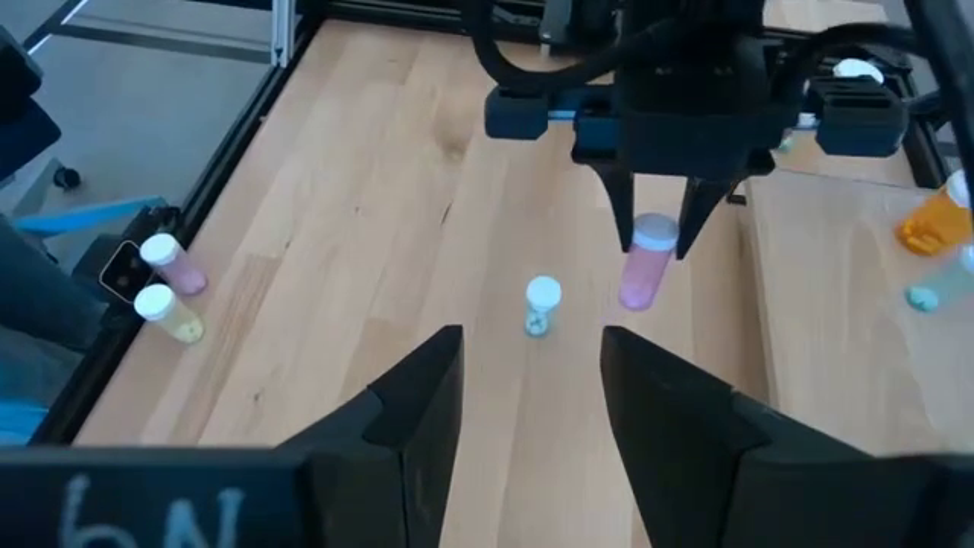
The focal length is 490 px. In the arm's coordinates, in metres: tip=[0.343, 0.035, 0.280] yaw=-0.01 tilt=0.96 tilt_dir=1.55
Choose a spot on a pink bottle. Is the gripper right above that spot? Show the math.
Pink bottle: pixel (647, 271)
Going straight down, the gripper lands at: (496, 522)
Error right in the image ≈ 0.086 m
Error up in the image ≈ 0.115 m
Image right, in the arm's axes = (cos(yaw), sin(yaw)) = (cos(-0.01), sin(-0.01)) = (1.000, -0.010)
Image up, in the arm's axes = (-sin(yaw), cos(yaw)) = (0.010, 1.000)
Move = error right · image right + error up · image up = 0.086 · (1.000, -0.010) + 0.115 · (0.010, 1.000) = (0.087, 0.114) m
New position = tip + move = (0.343, 0.035) + (0.087, 0.114) = (0.430, 0.149) m
Distance to move = √(0.087² + 0.114²) = 0.143 m
Lined up (within 0.02 m)? 0.143 ≥ 0.02, so no
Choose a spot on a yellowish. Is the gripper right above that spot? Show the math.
Yellowish: pixel (165, 312)
Going straight down, the gripper lands at: (496, 522)
Error right in the image ≈ -0.250 m
Error up in the image ≈ 0.132 m
Image right, in the arm's axes = (cos(yaw), sin(yaw)) = (cos(-0.01), sin(-0.01)) = (1.000, -0.010)
Image up, in the arm's axes = (-sin(yaw), cos(yaw)) = (0.010, 1.000)
Move = error right · image right + error up · image up = -0.250 · (1.000, -0.010) + 0.132 · (0.010, 1.000) = (-0.249, 0.135) m
New position = tip + move = (0.343, 0.035) + (-0.249, 0.135) = (0.094, 0.170) m
Distance to move = √((-0.249)² + 0.135²) = 0.283 m
Lined up (within 0.02 m)? 0.283 ≥ 0.02, so no
